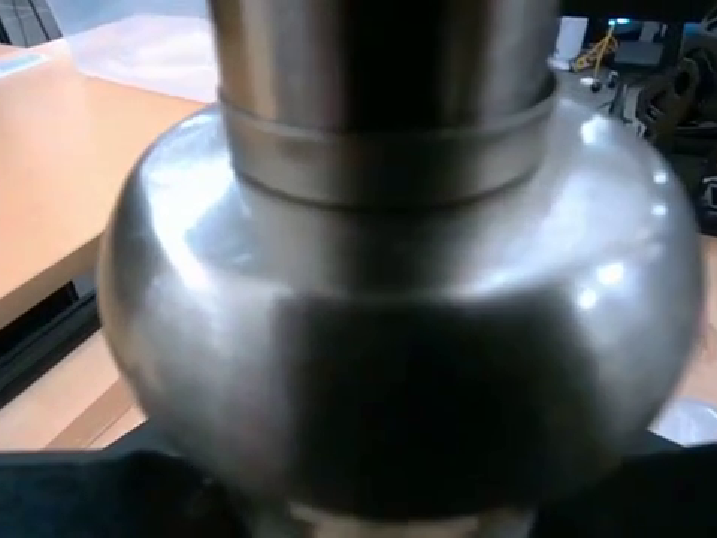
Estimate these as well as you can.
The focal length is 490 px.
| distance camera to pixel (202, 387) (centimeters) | 5 |
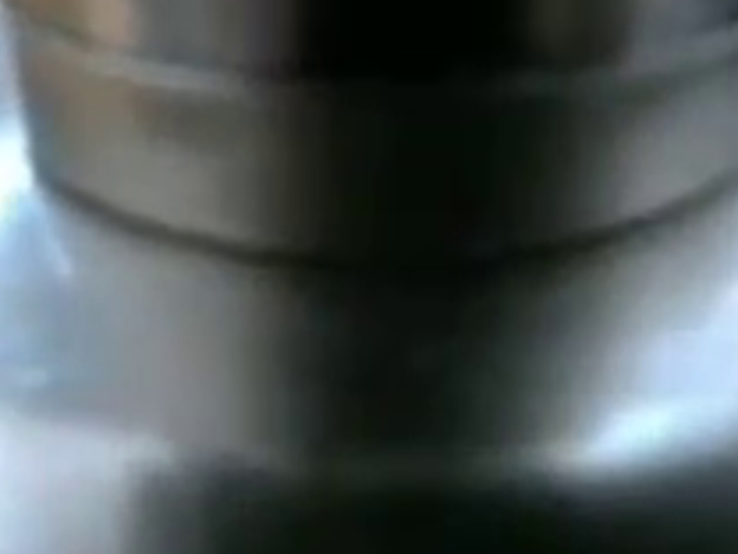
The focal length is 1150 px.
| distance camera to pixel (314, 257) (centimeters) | 5 |
